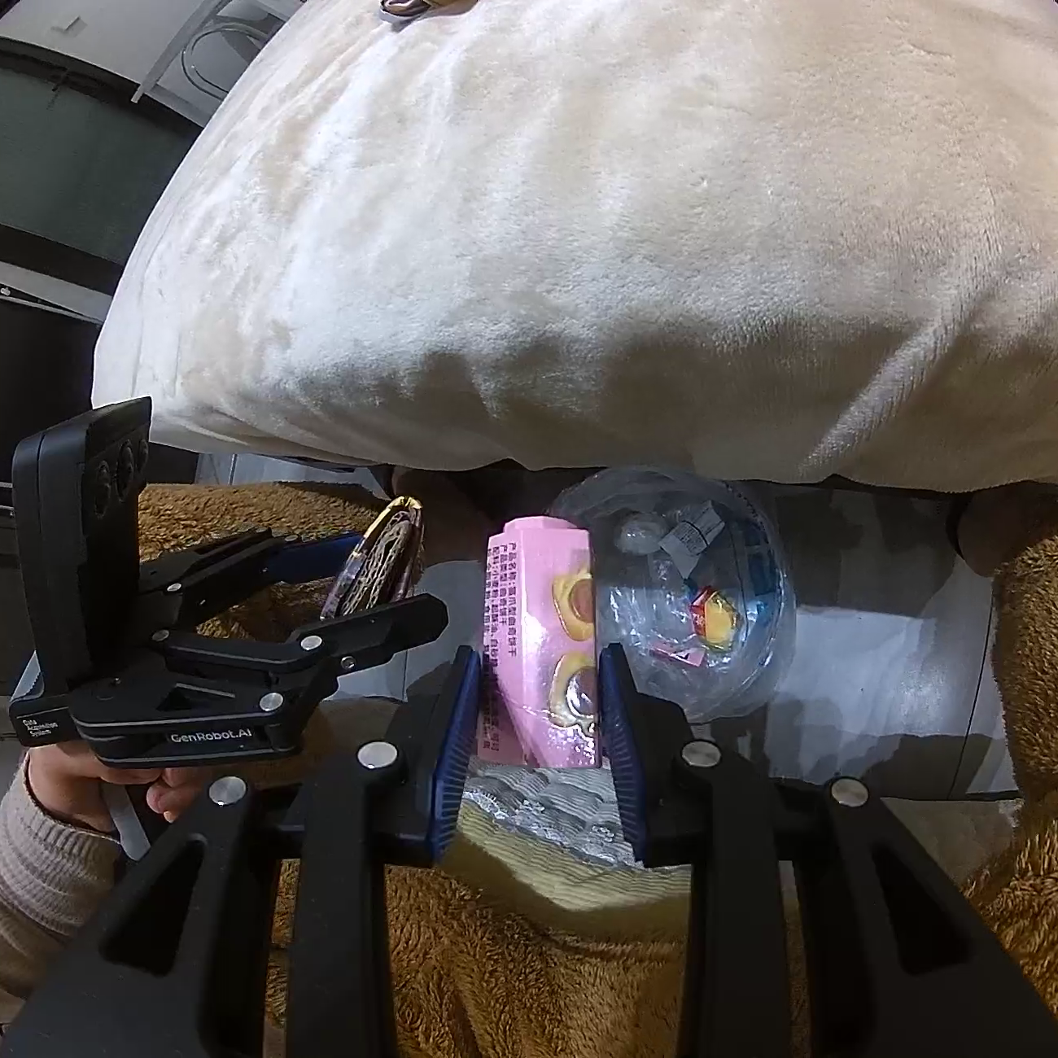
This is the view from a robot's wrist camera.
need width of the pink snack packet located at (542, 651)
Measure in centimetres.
2.7
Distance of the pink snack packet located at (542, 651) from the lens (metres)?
0.113
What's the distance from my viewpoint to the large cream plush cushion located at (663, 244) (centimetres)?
12.3
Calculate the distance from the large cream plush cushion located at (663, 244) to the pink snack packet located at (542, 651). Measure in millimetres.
117
